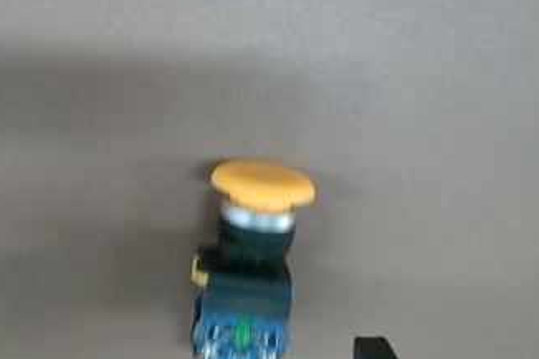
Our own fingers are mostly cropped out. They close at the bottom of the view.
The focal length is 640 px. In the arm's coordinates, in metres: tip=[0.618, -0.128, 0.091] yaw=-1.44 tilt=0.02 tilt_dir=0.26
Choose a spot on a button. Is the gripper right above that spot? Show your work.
Button: pixel (250, 272)
Where the gripper would land: (179, 242)
Error right in the picture: about 0.027 m
Error up in the picture: about -0.006 m
Picture right, in the arm's axes = (cos(yaw), sin(yaw)) = (cos(-1.44), sin(-1.44)) = (0.130, -0.991)
Picture up, in the arm's axes = (-sin(yaw), cos(yaw)) = (0.991, 0.130)
Move = error right * picture right + error up * picture up = 0.027 * (0.130, -0.991) + (-0.006) * (0.991, 0.130) = (-0.002, -0.028) m
Goal = tip + move = (0.618, -0.128) + (-0.002, -0.028) = (0.616, -0.156) m
Length of the move = sqrt((-0.002)^2 + (-0.028)^2) = 0.028 m
Lined up (within 0.02 m)? 0.028 >= 0.02, so no
